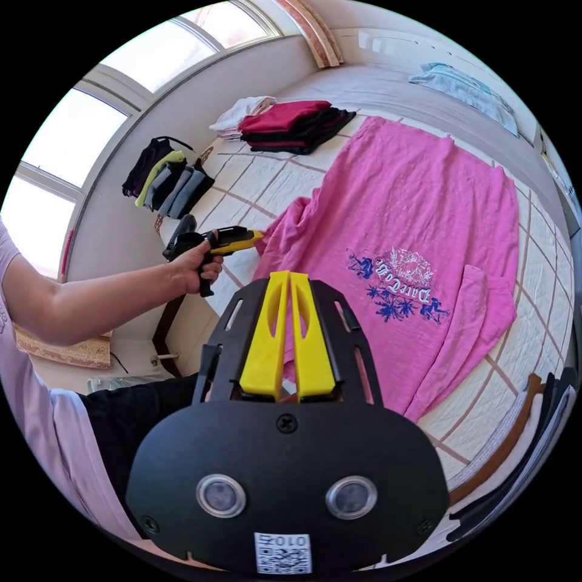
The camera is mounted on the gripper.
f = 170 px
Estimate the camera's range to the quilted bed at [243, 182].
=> About 0.549 meters.
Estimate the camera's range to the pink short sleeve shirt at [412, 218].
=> About 0.314 meters.
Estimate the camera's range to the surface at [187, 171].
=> About 0.531 meters.
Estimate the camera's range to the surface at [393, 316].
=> About 0.303 meters.
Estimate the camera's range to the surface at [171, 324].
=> About 1.702 meters.
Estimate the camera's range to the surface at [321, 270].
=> About 0.372 meters.
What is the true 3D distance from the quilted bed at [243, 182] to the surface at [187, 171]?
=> About 0.285 meters.
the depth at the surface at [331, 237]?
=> About 0.377 meters.
